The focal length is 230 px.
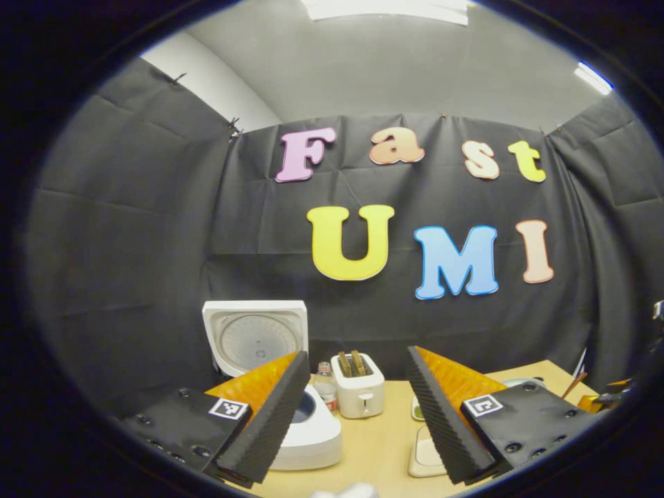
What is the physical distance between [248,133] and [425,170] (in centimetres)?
105.4

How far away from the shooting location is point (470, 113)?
5.698 feet

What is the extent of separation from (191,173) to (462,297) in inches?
54.03

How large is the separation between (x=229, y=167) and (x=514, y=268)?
5.022 feet

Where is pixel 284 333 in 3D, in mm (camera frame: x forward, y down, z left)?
(508, 237, 123)

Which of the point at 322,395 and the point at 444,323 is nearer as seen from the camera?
the point at 322,395

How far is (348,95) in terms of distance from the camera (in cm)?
186.5

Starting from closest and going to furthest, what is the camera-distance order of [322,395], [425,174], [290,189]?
[322,395], [425,174], [290,189]

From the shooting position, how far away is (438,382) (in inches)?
3.36

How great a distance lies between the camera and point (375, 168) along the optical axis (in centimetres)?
91.4

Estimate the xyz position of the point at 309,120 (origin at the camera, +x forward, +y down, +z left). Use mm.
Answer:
(1058, -828, 148)

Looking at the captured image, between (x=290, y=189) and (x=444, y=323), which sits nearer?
(x=444, y=323)

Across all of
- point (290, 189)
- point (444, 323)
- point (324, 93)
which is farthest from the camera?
point (324, 93)

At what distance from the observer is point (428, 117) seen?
90.3 centimetres

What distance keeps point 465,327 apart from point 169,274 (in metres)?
1.251

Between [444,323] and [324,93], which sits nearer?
[444,323]

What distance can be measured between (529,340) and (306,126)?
65.96 inches

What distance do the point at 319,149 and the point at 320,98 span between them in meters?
1.628

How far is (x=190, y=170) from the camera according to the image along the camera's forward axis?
0.854 metres

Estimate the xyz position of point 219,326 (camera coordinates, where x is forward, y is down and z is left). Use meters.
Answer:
(0.446, 0.203, 0.271)

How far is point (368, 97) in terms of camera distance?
1.882 m

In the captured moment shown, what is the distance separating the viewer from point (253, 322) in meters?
0.479

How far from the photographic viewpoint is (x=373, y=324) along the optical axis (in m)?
0.823
